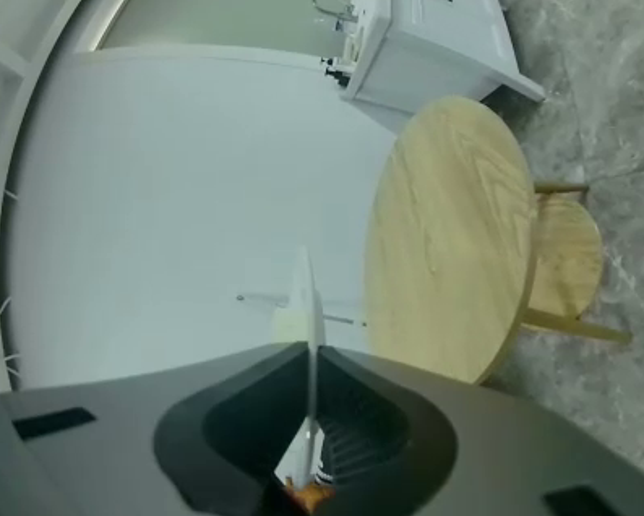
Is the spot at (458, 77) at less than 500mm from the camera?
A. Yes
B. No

B. No

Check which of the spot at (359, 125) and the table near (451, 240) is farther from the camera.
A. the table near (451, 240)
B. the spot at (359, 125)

B. the spot at (359, 125)

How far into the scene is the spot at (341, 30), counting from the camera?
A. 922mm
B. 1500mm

A. 922mm

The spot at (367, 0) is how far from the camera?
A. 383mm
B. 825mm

B. 825mm

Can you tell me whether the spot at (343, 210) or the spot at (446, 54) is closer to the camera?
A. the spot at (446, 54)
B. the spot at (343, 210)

A. the spot at (446, 54)

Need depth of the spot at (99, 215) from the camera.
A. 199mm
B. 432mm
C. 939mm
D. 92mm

C. 939mm

